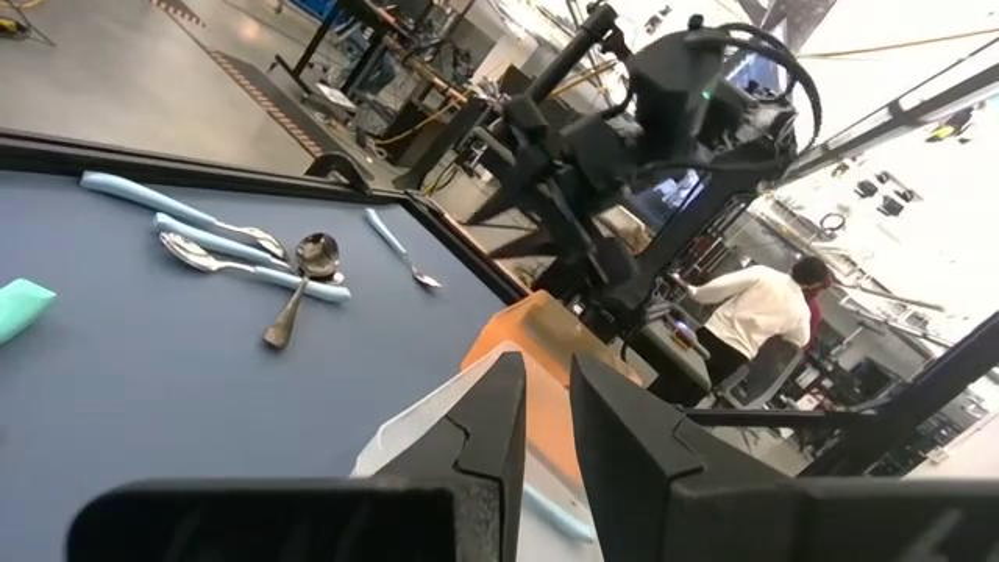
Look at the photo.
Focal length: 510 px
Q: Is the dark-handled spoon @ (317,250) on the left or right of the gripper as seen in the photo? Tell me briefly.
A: My answer: left.
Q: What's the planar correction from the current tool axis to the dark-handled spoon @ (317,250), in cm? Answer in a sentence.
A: The gripper should go 18.5 cm to the left and 7.4 cm down.
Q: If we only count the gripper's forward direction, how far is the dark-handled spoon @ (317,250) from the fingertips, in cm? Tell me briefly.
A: Approx. 35.6 cm.
